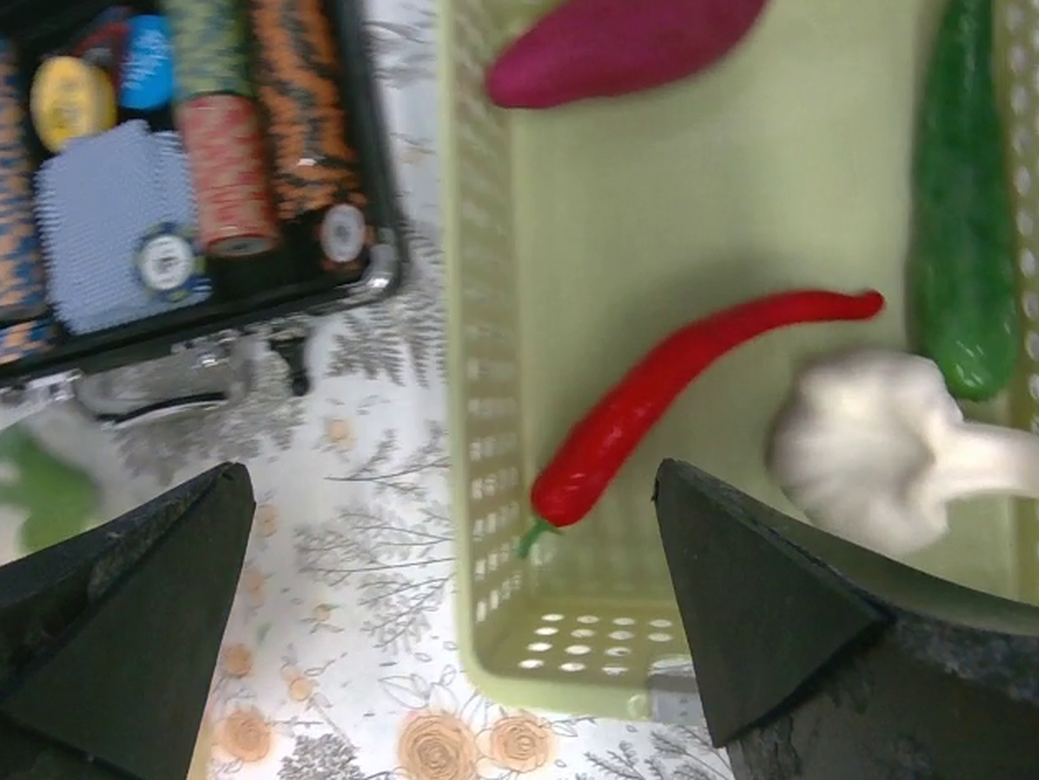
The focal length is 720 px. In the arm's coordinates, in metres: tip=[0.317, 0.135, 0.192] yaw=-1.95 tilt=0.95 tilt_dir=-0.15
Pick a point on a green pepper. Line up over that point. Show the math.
Green pepper: pixel (962, 280)
Where the gripper would land: (570, 450)
Gap right in the picture ≈ 0.142 m
Gap up in the picture ≈ 0.062 m
Picture right, in the arm's axes = (cos(yaw), sin(yaw)) = (cos(-1.95), sin(-1.95)) = (-0.370, -0.929)
Picture up, in the arm's axes = (-sin(yaw), cos(yaw)) = (0.929, -0.370)
Move = gap right · picture right + gap up · picture up = 0.142 · (-0.370, -0.929) + 0.062 · (0.929, -0.370) = (0.005, -0.155) m
Goal = tip + move = (0.317, 0.135) + (0.005, -0.155) = (0.322, -0.020) m
Distance to move = √(0.005² + (-0.155)²) = 0.155 m
Lined up to begin with (within 0.02 m)? 0.155 ≥ 0.02, so no
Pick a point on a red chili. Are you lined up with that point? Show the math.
Red chili: pixel (607, 433)
Where the gripper would land: (570, 450)
Gap right in the picture ≈ 0.014 m
Gap up in the picture ≈ 0.007 m
Picture right, in the arm's axes = (cos(yaw), sin(yaw)) = (cos(-1.95), sin(-1.95)) = (-0.370, -0.929)
Picture up, in the arm's axes = (-sin(yaw), cos(yaw)) = (0.929, -0.370)
Move = gap right · picture right + gap up · picture up = 0.014 · (-0.370, -0.929) + 0.007 · (0.929, -0.370) = (0.001, -0.016) m
Goal = tip + move = (0.317, 0.135) + (0.001, -0.016) = (0.318, 0.119) m
Distance to move = √(0.001² + (-0.016)²) = 0.016 m
Lined up (within 0.02 m)? 0.016 < 0.02, so yes
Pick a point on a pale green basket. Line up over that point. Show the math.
Pale green basket: pixel (656, 205)
Where the gripper would land: (570, 450)
Gap right in the picture ≈ 0.035 m
Gap up in the picture ≈ 0.106 m
Picture right, in the arm's axes = (cos(yaw), sin(yaw)) = (cos(-1.95), sin(-1.95)) = (-0.370, -0.929)
Picture up, in the arm's axes = (-sin(yaw), cos(yaw)) = (0.929, -0.370)
Move = gap right · picture right + gap up · picture up = 0.035 · (-0.370, -0.929) + 0.106 · (0.929, -0.370) = (0.086, -0.072) m
Goal = tip + move = (0.317, 0.135) + (0.086, -0.072) = (0.403, 0.063) m
Distance to move = √(0.086² + (-0.072)²) = 0.112 m
Lined up to begin with (within 0.02 m)? 0.112 ≥ 0.02, so no
